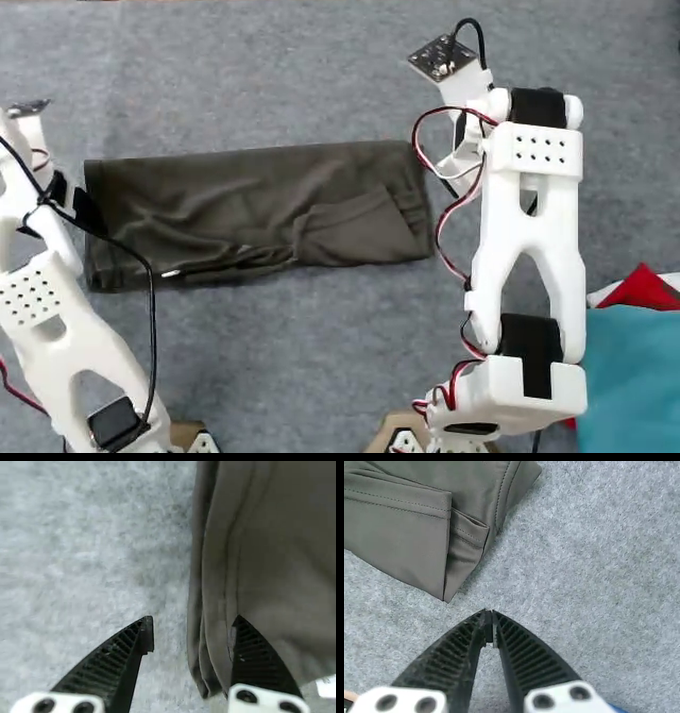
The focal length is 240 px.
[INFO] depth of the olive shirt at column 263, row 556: 12 cm
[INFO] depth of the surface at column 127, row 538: 11 cm
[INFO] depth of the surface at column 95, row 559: 11 cm
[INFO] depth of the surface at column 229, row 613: 13 cm
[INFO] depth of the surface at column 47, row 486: 10 cm
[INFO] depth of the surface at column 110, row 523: 11 cm
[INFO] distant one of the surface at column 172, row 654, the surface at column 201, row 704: the surface at column 201, row 704
